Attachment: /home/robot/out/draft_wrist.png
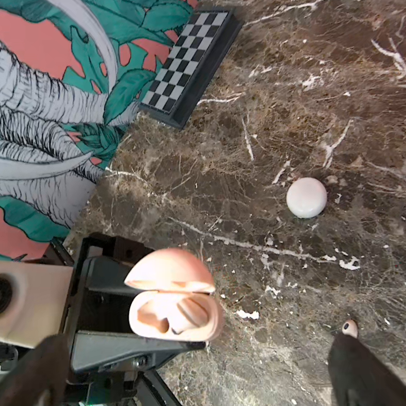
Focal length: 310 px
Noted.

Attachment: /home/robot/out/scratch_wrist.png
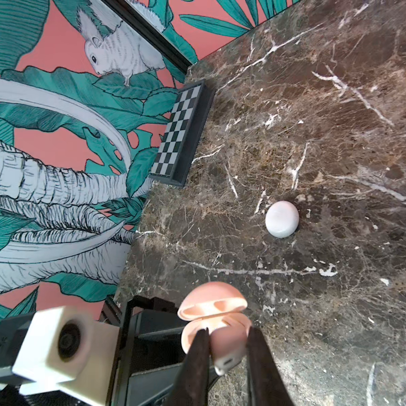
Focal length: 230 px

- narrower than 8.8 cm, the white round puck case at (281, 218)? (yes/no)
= Yes.
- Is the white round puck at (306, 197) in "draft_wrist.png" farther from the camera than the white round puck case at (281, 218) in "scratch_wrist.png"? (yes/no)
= Yes.
